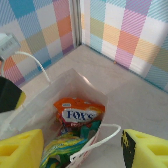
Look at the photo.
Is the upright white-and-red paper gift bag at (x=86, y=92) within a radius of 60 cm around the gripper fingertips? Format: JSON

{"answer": true}

